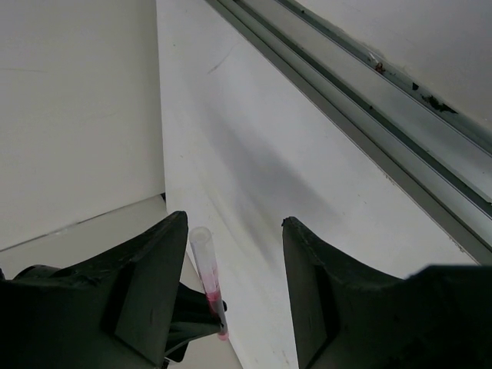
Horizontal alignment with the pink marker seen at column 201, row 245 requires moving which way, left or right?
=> left
